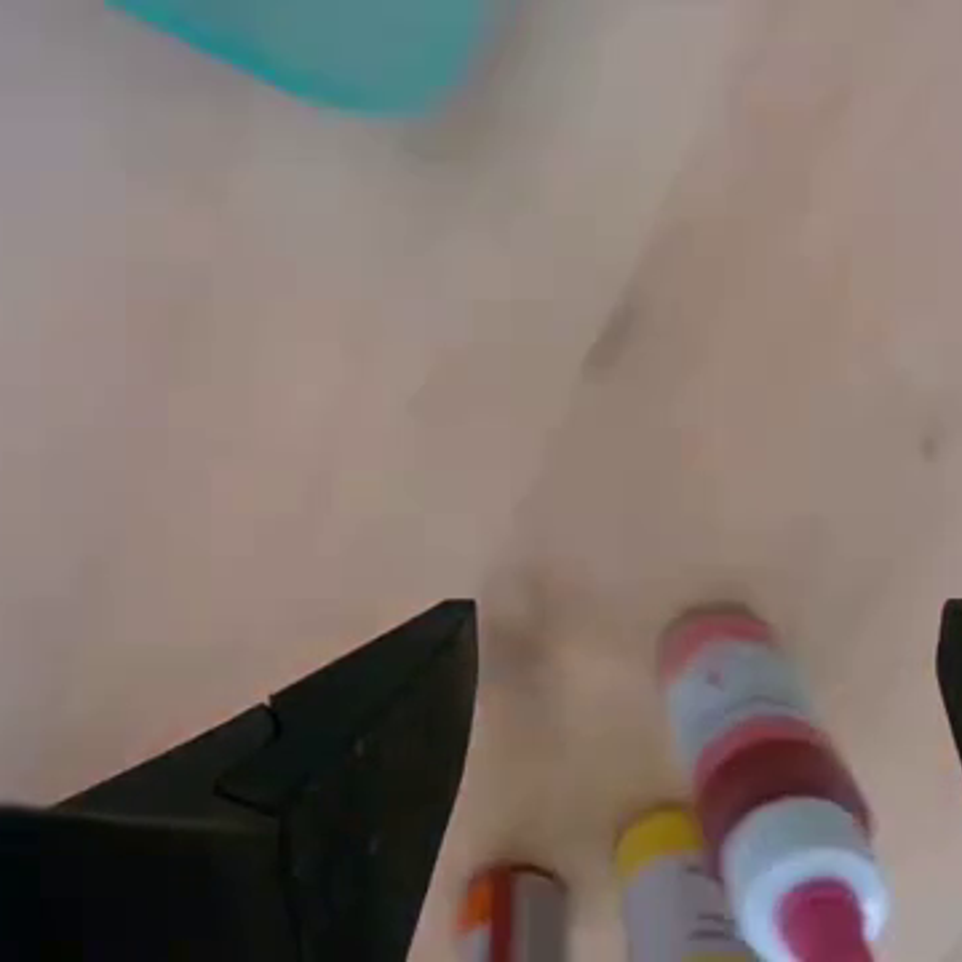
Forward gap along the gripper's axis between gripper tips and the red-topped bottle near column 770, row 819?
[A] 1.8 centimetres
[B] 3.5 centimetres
[B]
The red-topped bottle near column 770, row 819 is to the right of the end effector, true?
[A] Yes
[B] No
[A]
